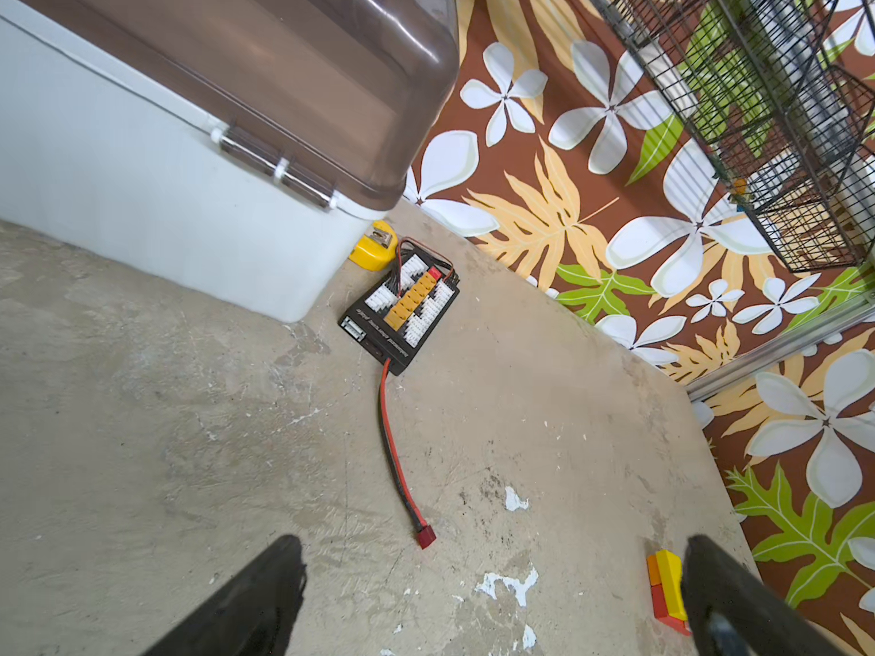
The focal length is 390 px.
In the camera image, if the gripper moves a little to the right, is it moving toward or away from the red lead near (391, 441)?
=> Away from.
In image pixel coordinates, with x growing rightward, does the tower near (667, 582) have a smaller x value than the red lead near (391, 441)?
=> No.
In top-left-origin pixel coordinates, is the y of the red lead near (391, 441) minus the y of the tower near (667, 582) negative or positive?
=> Negative.
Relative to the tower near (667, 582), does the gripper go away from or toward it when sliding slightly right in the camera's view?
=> Toward.
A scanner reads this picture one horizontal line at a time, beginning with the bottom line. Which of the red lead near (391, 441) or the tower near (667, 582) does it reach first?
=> The tower.
